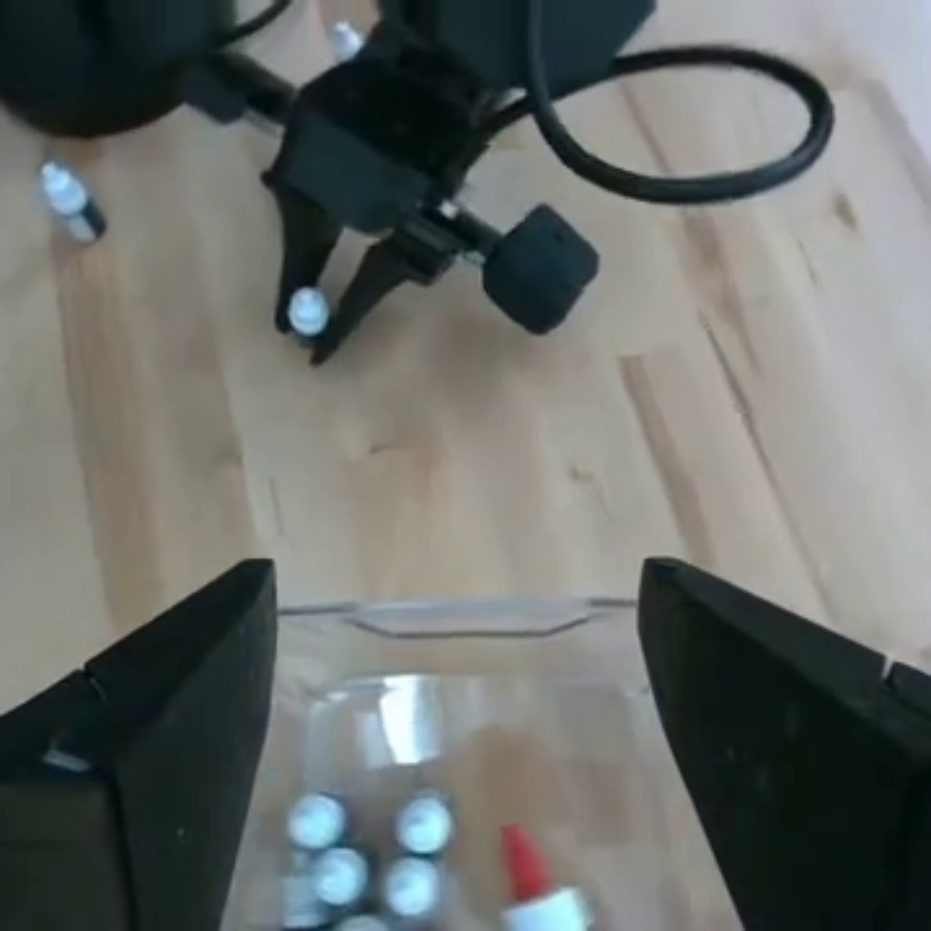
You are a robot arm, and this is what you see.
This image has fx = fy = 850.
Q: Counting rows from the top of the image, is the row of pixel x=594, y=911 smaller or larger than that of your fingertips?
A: larger
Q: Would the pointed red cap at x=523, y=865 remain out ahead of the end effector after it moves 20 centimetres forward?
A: no
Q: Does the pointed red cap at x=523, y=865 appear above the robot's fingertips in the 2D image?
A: no
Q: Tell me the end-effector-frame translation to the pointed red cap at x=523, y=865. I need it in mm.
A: 34 millimetres right / 184 millimetres down / 133 millimetres forward
